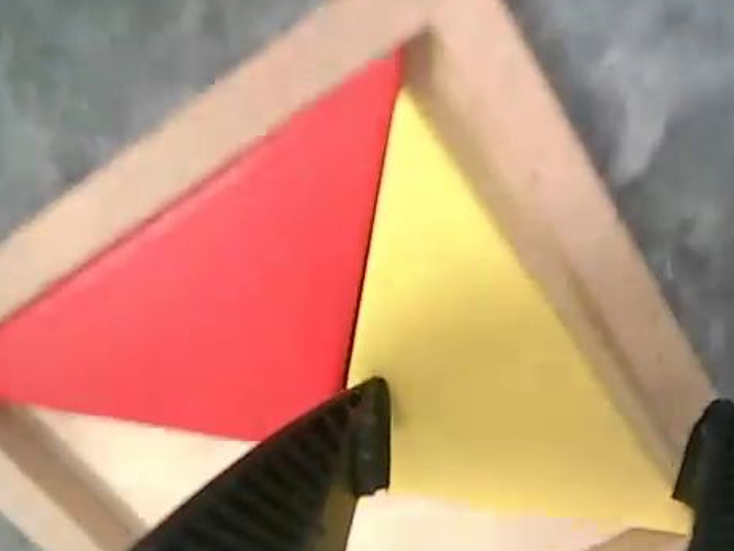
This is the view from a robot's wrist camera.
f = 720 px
* **measured depth of the red triangle at [198, 312]:** 0.122 m
* **sensor-to-square wooden tray at [546, 211] distance:** 0.111 m
* **the yellow triangle at [491, 386] z-depth:** 0.126 m
* **the spot at pixel [687, 24]/the spot at pixel [195, 405] farther from lens:** the spot at pixel [195, 405]
